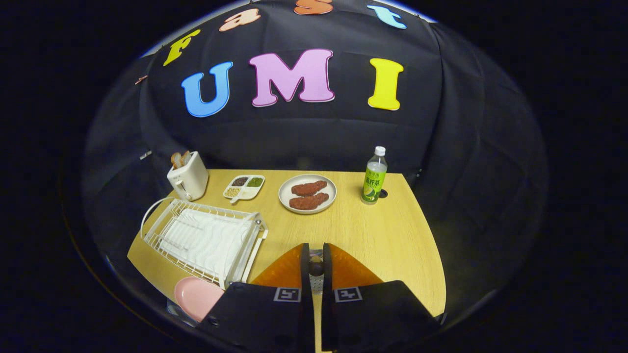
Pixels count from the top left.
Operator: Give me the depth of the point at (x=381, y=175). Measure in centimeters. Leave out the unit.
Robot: 44.4
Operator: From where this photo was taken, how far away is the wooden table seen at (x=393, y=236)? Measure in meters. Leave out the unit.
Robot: 0.401
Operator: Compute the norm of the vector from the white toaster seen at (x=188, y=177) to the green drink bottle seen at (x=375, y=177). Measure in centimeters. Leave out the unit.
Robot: 66.8
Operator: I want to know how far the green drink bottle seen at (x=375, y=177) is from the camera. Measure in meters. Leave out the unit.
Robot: 0.449
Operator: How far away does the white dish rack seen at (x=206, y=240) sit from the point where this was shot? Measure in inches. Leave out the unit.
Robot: 14.5
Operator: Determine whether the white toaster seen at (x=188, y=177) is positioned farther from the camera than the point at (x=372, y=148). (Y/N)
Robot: N
